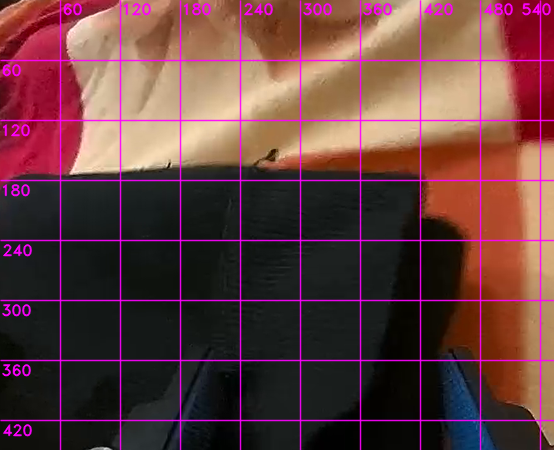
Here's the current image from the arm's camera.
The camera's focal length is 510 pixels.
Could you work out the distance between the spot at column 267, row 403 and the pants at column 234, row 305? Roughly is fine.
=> Just about 3 centimeters.
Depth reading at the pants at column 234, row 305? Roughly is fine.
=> I'd say 13 centimeters.
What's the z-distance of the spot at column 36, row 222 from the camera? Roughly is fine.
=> The camera is 17 centimeters from the spot at column 36, row 222.
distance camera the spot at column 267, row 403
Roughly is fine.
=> It's about 11 centimeters away.
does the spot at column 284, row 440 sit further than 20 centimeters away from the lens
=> no
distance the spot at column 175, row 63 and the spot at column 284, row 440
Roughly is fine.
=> ~21 centimeters
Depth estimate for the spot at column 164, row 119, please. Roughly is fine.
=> 27 centimeters, roughly.
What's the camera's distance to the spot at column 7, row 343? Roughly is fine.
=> About 16 centimeters from the camera.
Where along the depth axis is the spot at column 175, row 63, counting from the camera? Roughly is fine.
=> Its depth is about 26 centimeters.
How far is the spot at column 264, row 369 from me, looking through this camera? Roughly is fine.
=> 12 centimeters, roughly.
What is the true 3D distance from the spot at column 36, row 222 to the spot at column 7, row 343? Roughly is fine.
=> roughly 5 centimeters
